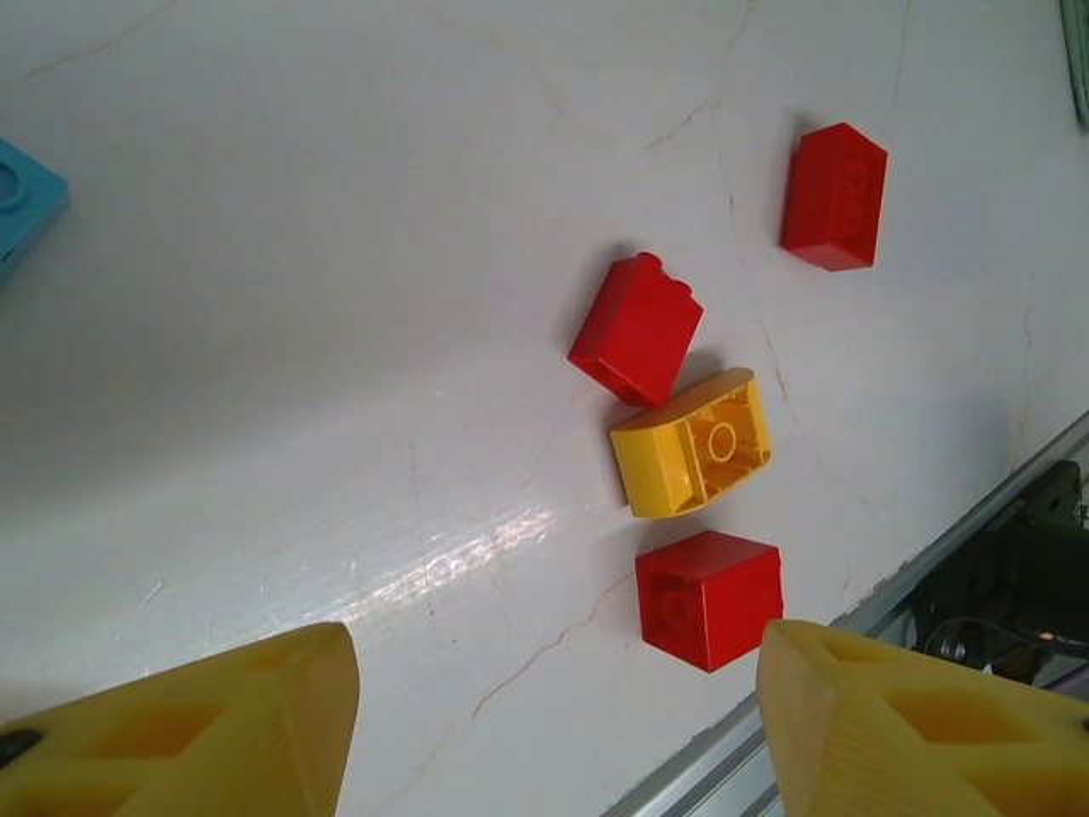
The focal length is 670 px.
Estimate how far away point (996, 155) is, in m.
0.37
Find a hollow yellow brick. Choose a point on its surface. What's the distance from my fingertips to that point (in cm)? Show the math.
Where the fingertips would meet: at (556, 656), depth: about 9.4 cm
Hollow yellow brick: at (686, 451), depth: about 21.6 cm
Forward = object depth - fingertip depth = 21.6 - 9.4 = 12.2 cm
Right of the fingertips: about 4.4 cm
Down from the fingertips: about -2.1 cm
Total distance = sqrt(forward^2 + right^2 + down^2) = sqrt(12.2^2 + 4.4^2 + (-2.1)^2) = 13.1 cm
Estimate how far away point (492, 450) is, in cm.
19.9
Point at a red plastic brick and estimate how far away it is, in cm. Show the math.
Position in the image: (708, 588)
Opposite edges: (639, 604), (782, 598)
Apparent size = sqrt((782 - 639)^2 + (604 - 598)^2) = 143 px
Real size: about 4.9 cm
Depth = focal length * real size / apparent size = 670 * 4.9 / 143 = 23.0 cm
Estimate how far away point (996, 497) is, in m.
0.39
